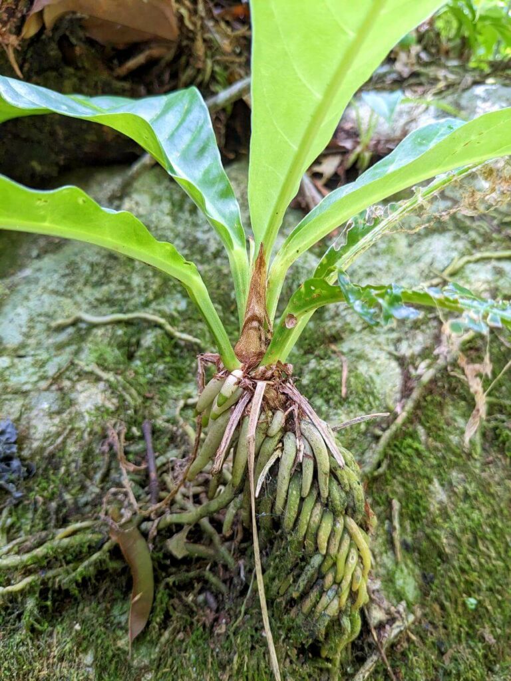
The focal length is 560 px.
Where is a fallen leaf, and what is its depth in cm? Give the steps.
Location: (139, 576)
Endpoints: (132, 527), (132, 642)
Apparent size = 642 - 527 = 115 px
Physical size ≈ 6.5 cm
Depth = focal length · physical size / apparent size = 560 · 6.5 / 115 = 31.7 cm
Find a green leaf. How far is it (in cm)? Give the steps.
Location: (384, 103)
Endpoints: (362, 97), (397, 106)
Apparent size = √((397 - 362)² + (106 - 97)²) = 36 px
Physical size ≈ 2.9 cm
Depth = focal length · physical size / apparent size = 560 · 2.9 / 36 = 45.1 cm
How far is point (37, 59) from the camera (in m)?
0.45
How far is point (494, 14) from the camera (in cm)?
54.9
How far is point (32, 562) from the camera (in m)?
0.31
